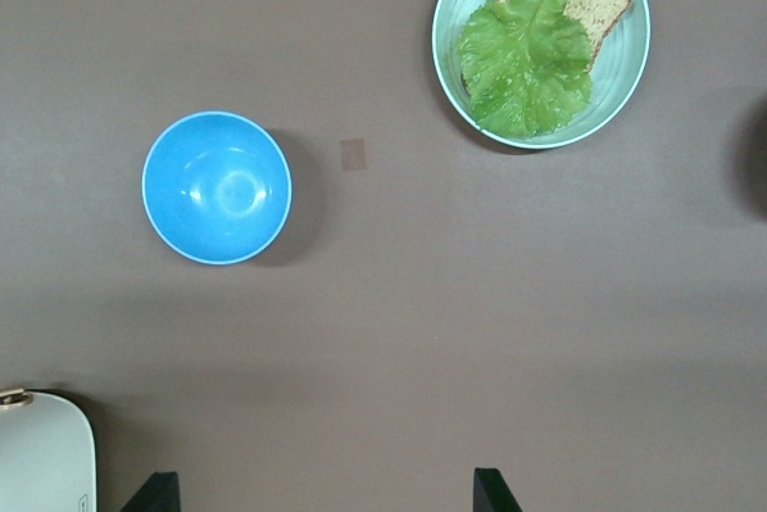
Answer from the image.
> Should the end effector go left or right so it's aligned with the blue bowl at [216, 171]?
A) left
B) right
A)
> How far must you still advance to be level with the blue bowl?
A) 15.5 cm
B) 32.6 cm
B)
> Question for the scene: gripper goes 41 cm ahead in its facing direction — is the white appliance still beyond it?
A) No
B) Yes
A)
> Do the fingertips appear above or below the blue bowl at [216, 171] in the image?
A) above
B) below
B)
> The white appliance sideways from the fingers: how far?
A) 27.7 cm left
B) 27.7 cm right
A)
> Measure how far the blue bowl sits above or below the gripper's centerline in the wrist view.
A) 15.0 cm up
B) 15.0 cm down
A)
